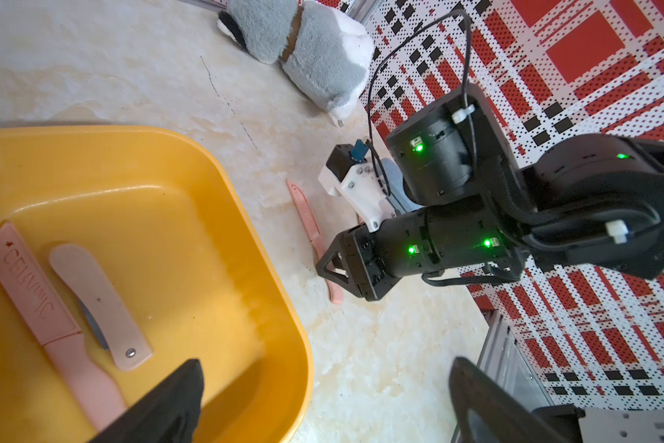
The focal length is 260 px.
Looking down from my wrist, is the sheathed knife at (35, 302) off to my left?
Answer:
yes
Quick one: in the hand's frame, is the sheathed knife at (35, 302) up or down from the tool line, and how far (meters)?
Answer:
Shift 0.031 meters down.
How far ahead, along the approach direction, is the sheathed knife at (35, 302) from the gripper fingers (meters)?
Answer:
Something like 0.069 meters.
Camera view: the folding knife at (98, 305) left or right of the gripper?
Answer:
Pretty sure it's left.
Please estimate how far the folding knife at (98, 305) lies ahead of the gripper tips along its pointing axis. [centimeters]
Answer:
About 8.0 centimeters.
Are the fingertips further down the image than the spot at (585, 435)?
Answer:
No.
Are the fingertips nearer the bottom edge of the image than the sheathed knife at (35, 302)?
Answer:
Yes.
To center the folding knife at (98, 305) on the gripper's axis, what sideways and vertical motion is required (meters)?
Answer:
Go 0.164 meters left and 0.045 meters down.
